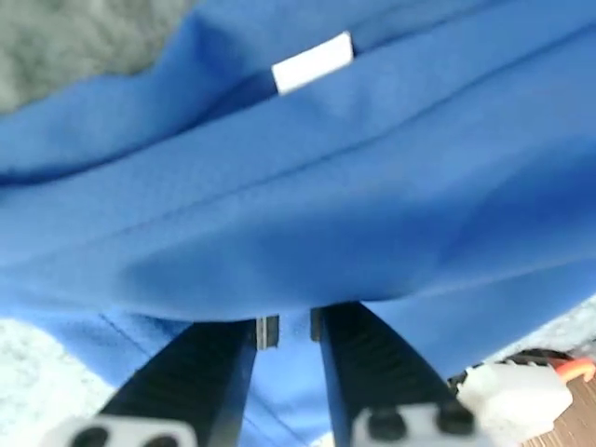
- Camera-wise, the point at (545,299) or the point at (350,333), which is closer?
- The point at (350,333), it seems.
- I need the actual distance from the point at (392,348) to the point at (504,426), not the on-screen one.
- About 14.1 centimetres apart.
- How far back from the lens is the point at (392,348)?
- The camera is 9.9 centimetres from the point at (392,348).
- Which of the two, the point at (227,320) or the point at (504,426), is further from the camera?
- the point at (504,426)
